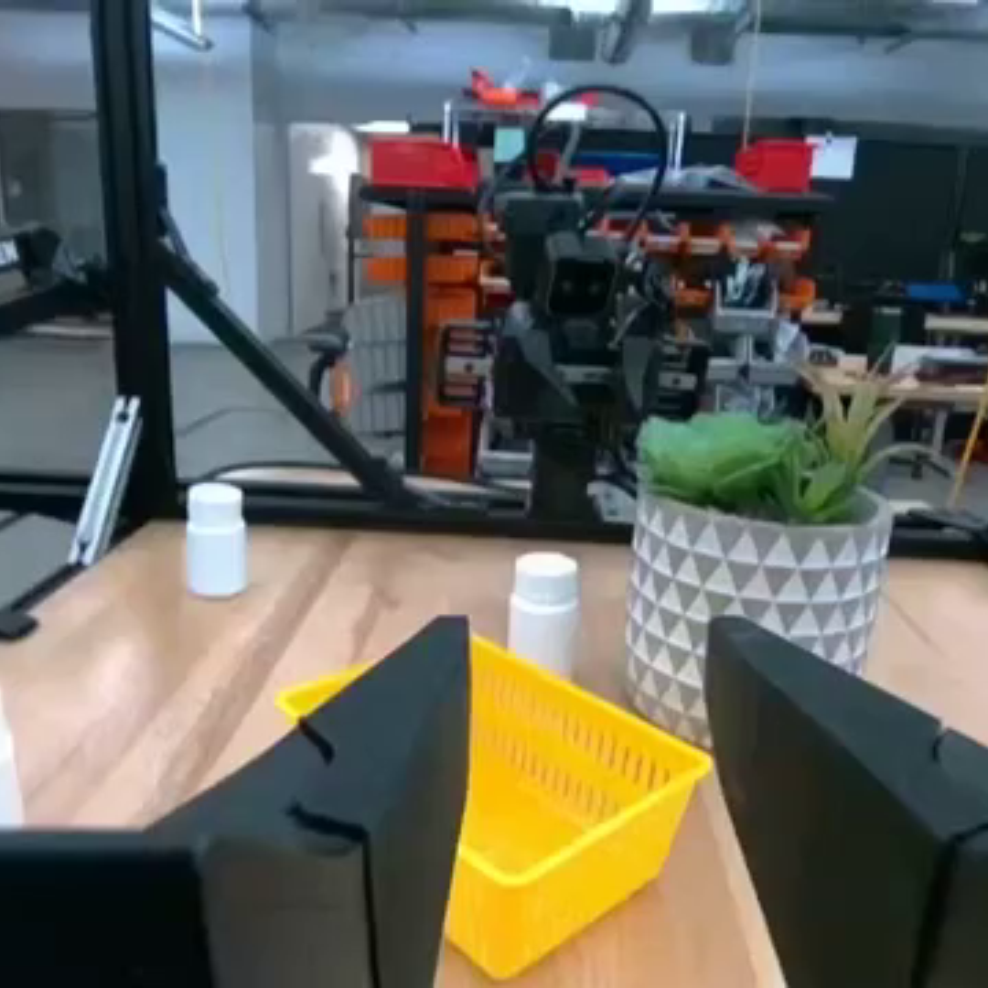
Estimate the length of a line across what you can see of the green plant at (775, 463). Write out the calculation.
Real size ≈ 11.4 cm
Edges: (661, 494), (876, 436)
Apparent size = sqrt((876 - 661)^2 + (494 - 436)^2) = 223 px
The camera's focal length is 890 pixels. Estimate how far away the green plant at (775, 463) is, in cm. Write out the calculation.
Distance from the camera = focal length * real size / apparent size = 890 * 11.4 / 223 = 45.5 cm
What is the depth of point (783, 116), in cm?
470.9
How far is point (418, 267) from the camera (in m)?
2.704
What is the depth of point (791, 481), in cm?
43.7
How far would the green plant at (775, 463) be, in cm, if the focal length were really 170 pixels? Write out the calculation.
Distance from the camera = focal length * real size / apparent size = 170 * 11.4 / 223 = 8.7 cm
